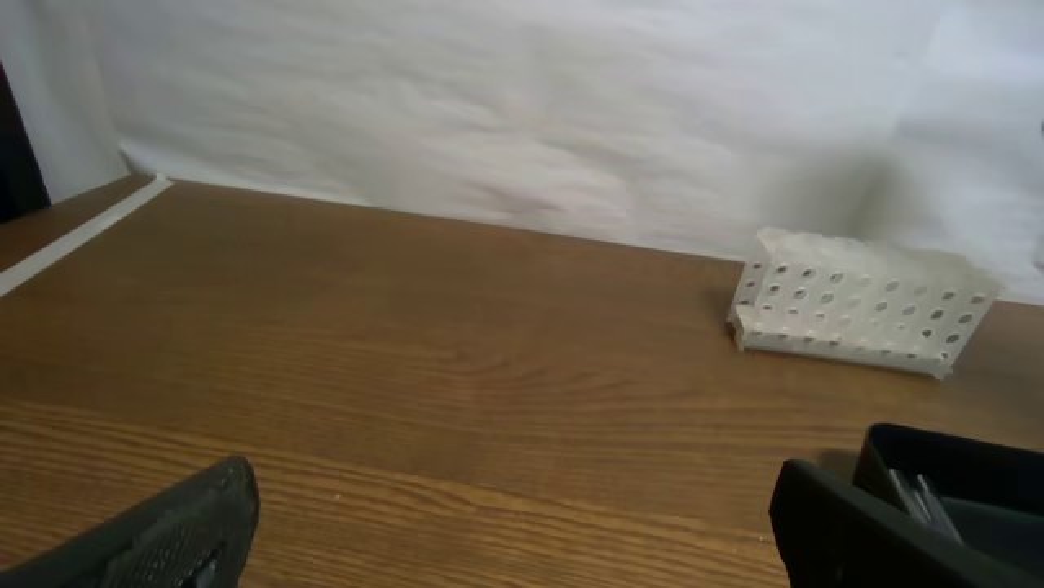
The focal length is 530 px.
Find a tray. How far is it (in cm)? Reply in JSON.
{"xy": [979, 466], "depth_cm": 32.1}
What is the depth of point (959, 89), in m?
0.509
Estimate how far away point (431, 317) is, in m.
0.455
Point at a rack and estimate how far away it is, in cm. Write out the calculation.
Position in the image: (857, 302)
Edges: (855, 361), (873, 243)
Span in pixels = √((873 - 855)² + (361 - 243)²) = 119 px
Real span ≈ 10.2 cm
Distance from the camera = focal length · real span / span in pixels = 530 · 10.2 / 119 = 45.4 cm
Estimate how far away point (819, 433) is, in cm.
37.4
